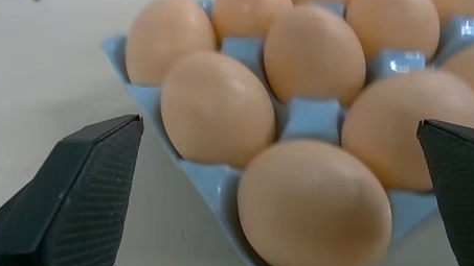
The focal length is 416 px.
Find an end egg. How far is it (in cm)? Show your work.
Pixel: (315, 209)
Opposite edges: (238, 198), (391, 225)
Span in pixels = sqrt((391 - 238)**2 + (225 - 198)**2) = 155 px
Actual span ~ 4.3 cm
Depth = focal length * actual span / span in pixels = 416 * 4.3 / 155 = 11.5 cm
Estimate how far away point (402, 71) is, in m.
0.16
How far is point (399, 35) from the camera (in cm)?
16.3
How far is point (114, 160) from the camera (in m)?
0.08
